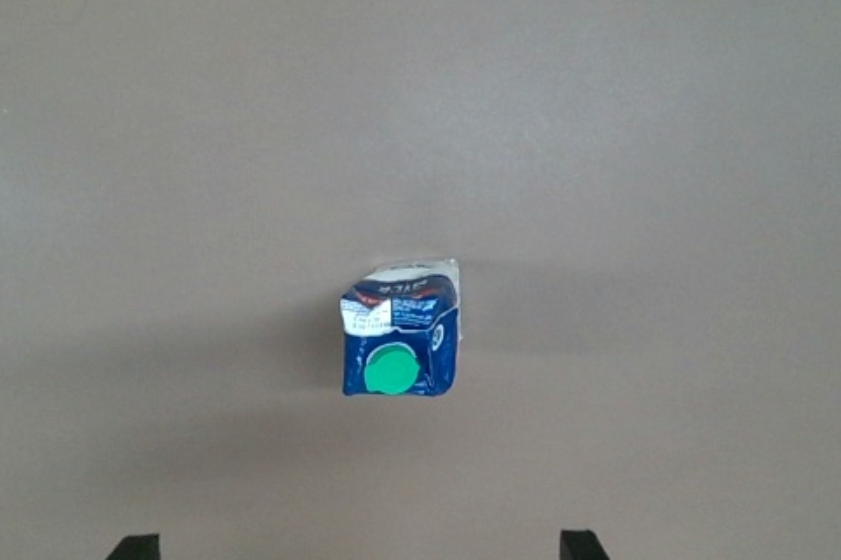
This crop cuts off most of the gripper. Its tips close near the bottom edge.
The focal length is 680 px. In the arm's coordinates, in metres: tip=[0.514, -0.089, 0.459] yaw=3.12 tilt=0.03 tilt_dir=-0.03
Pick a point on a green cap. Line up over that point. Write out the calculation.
Green cap: at (391, 368)
Where the gripper would land: (396, 345)
Error right in the image: about -0.004 m
Error up in the image: about -0.015 m
Image right, in the arm's axes = (cos(yaw), sin(yaw)) = (cos(3.12), sin(3.12)) = (-1.000, 0.022)
Image up, in the arm's axes = (-sin(yaw), cos(yaw)) = (-0.022, -1.000)
Move = error right * image right + error up * image up = -0.004 * (-1.000, 0.022) + (-0.015) * (-0.022, -1.000) = (0.004, 0.015) m
New position = tip + move = (0.514, -0.089) + (0.004, 0.015) = (0.518, -0.074) m
Distance to move = sqrt(0.004^2 + 0.015^2) = 0.016 m
Lined up already (within 0.02 m)? 0.016 < 0.02, so yes
